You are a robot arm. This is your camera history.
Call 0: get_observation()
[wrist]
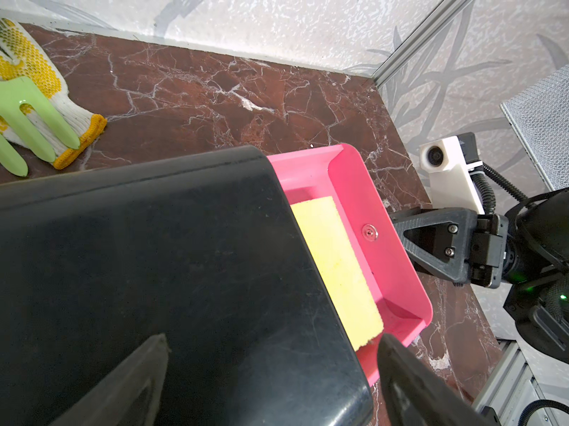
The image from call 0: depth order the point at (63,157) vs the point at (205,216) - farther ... The point at (63,157).
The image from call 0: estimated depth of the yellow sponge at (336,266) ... 230 millimeters.
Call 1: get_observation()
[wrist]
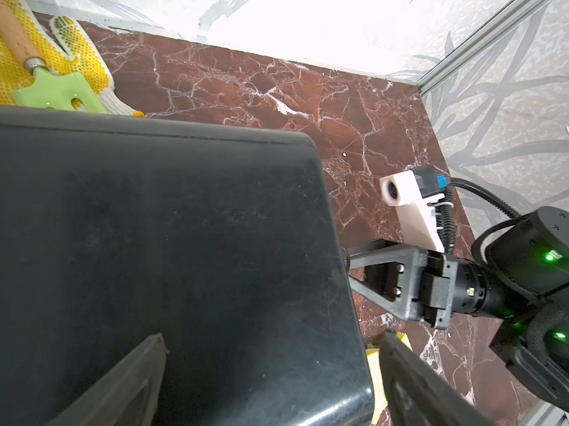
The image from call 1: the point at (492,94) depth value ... 590 millimeters.
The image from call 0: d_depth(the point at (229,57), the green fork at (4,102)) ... 204 millimeters.
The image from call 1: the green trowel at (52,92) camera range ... 246 millimeters.
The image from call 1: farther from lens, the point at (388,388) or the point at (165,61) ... The point at (165,61).
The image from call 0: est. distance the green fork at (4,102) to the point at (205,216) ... 287 millimeters.
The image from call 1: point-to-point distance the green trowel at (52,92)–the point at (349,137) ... 446 millimeters.
